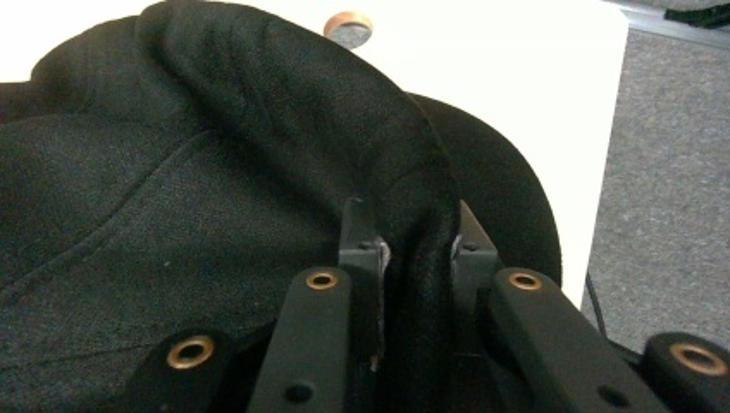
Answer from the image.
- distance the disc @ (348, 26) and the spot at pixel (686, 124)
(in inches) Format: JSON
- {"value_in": 37.4}
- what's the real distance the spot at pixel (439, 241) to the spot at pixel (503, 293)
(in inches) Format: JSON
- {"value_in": 0.8}
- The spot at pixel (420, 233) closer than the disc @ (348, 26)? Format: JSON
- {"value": true}
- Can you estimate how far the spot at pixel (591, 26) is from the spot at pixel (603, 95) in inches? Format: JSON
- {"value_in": 2.8}
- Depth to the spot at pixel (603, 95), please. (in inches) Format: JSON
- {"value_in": 12.3}
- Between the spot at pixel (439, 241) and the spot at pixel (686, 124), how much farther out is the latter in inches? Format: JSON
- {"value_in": 31.8}
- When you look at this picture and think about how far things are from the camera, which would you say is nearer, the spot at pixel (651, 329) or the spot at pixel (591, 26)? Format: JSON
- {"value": "spot at pixel (591, 26)"}
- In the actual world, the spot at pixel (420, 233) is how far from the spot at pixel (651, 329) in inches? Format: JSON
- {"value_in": 36.8}
